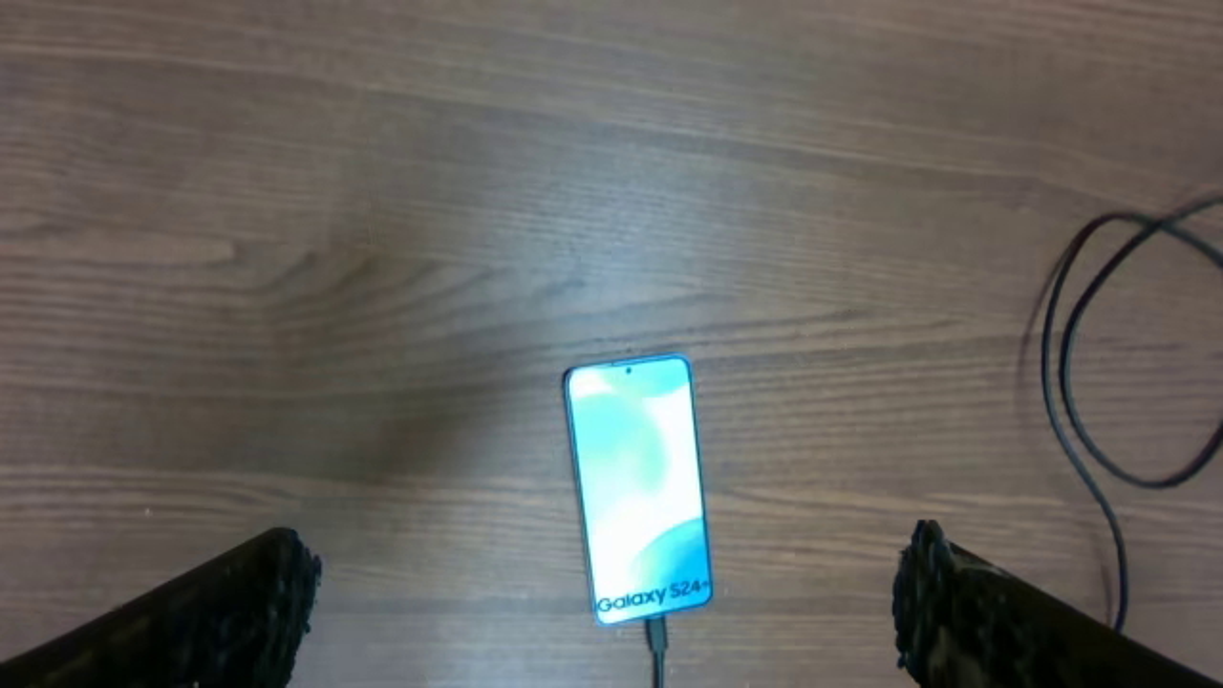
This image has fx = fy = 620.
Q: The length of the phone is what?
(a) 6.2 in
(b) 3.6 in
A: a
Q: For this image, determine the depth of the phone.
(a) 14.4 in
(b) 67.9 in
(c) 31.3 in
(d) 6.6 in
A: a
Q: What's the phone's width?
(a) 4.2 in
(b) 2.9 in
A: b
